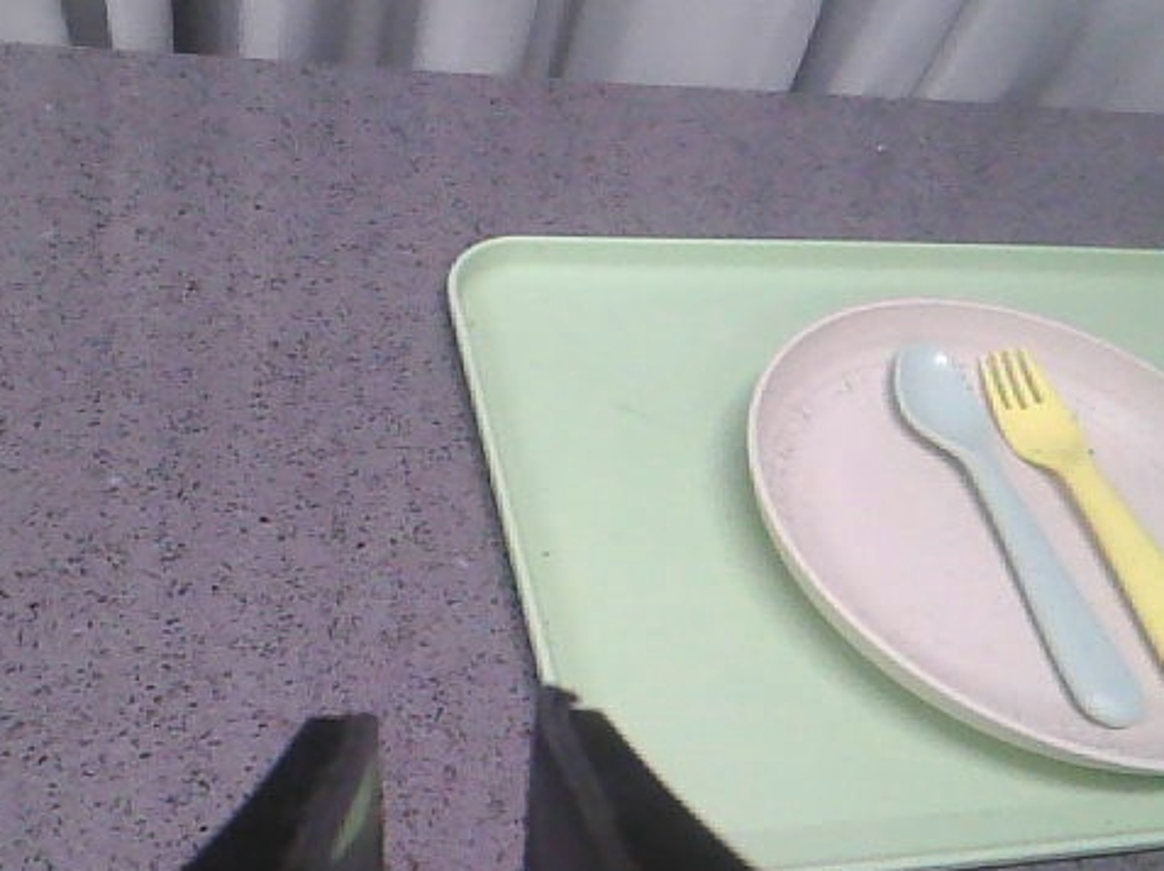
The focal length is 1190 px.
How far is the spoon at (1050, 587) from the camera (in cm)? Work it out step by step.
Real size ≈ 15.6 cm
Edge pixels: (907, 348), (1131, 722)
Size in the image = √((1131 - 907)² + (722 - 348)²) = 436 px
Distance = focal length · real size / size in the image = 1190 · 15.6 / 436 = 42.6 cm
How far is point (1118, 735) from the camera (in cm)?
36.3
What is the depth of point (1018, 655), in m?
0.377
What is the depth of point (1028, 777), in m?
0.353
